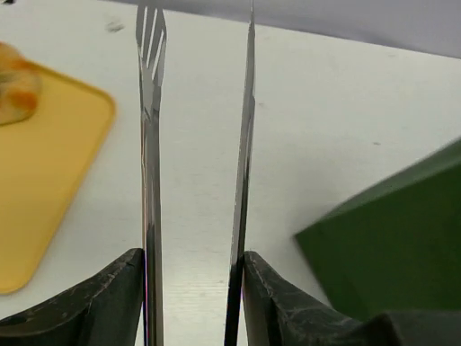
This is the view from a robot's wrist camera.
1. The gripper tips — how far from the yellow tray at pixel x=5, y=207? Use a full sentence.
The Euclidean distance from the gripper fingertips to the yellow tray at pixel x=5, y=207 is 38.6 centimetres.
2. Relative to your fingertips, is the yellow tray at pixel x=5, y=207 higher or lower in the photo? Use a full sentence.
The yellow tray at pixel x=5, y=207 is higher in the photo.
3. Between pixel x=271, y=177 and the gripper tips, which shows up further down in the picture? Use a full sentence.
In the picture, the gripper tips appear further down.
